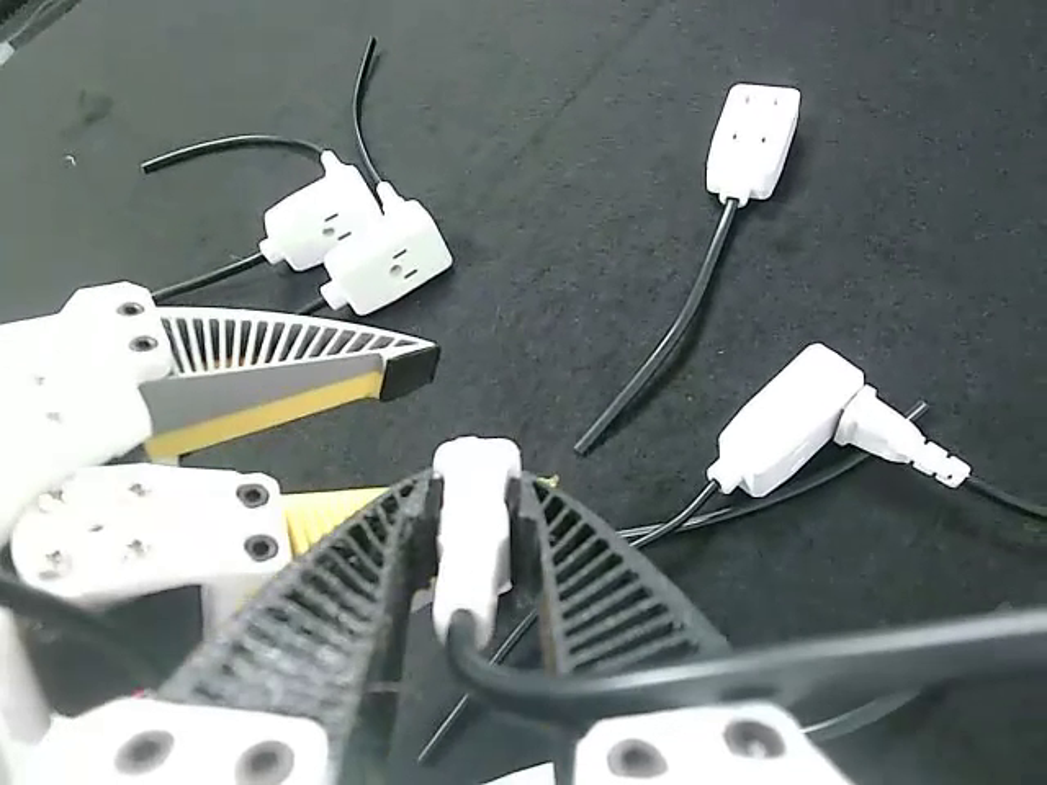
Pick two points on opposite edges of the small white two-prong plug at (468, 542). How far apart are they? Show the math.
Actual size ≈ 1.1 cm
Edges: (437, 542), (509, 542)
Size in pixels = 509 - 437 = 72 px
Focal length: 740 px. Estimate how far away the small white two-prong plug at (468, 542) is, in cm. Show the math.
Depth = focal length * actual size / size in pixels = 740 * 1.1 / 72 = 11.3 cm
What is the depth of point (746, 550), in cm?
23.7
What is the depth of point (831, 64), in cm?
31.8
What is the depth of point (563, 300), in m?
0.296
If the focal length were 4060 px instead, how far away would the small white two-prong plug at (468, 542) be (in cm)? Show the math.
Depth = focal length * actual size / size in pixels = 4060 * 1.1 / 72 = 62.0 cm
